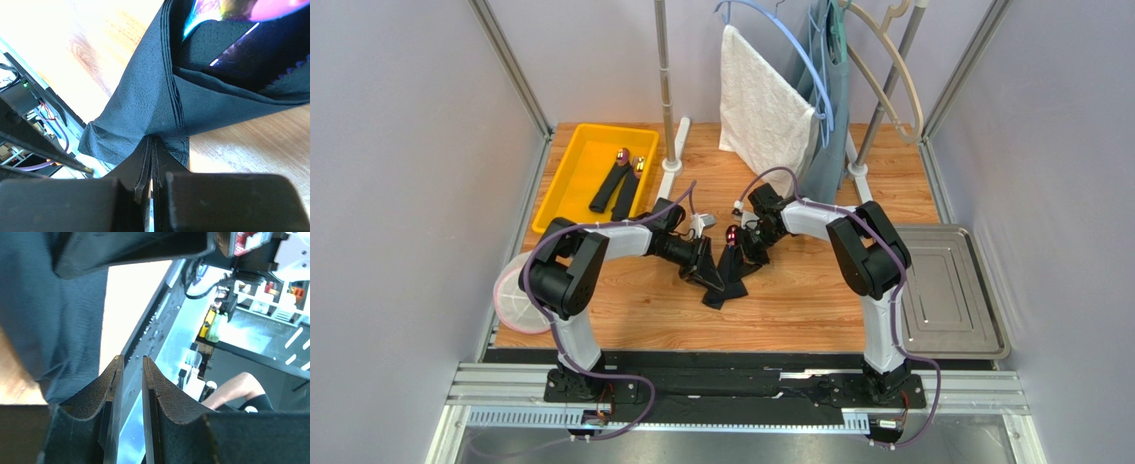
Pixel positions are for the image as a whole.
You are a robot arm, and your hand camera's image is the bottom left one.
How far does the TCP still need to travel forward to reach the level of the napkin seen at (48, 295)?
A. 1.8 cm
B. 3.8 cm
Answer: A. 1.8 cm
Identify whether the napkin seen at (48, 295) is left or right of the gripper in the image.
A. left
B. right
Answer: A. left
